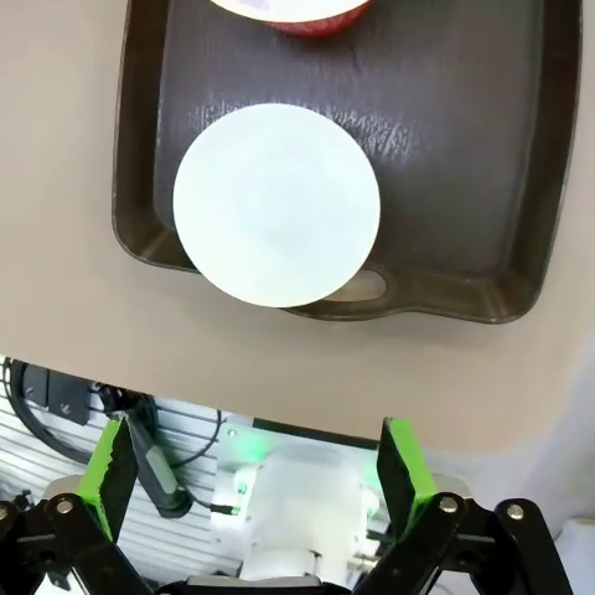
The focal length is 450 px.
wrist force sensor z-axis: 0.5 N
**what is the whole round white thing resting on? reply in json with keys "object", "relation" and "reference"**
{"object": "round white dish", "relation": "on", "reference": "dark brown tray"}

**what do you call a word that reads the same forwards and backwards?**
a word like that is called a palindrome.

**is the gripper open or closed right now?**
the gripper is open, with a wide gap between its two fingers.

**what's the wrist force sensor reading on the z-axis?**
the wrist force sensor reads 0.5 N on the z-axis.

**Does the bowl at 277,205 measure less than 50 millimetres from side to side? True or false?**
False

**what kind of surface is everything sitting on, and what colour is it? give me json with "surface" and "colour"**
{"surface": "tabletop", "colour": "beige"}

